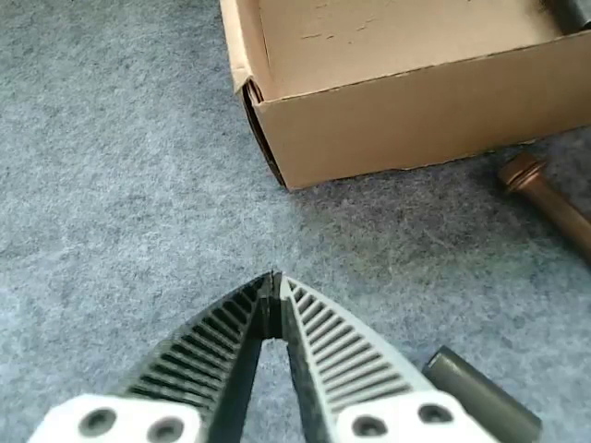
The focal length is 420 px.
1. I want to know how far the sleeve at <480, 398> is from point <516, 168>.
That's roughly 7.8 centimetres.
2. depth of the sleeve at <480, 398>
The sleeve at <480, 398> sits about 11.9 centimetres away.
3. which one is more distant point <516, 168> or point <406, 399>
Point <516, 168> is the more distant one.
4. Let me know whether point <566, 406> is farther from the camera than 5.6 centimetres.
yes
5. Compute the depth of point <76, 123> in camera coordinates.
Roughly 20.4 centimetres from the viewpoint.
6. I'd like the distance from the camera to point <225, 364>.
9.1 centimetres.
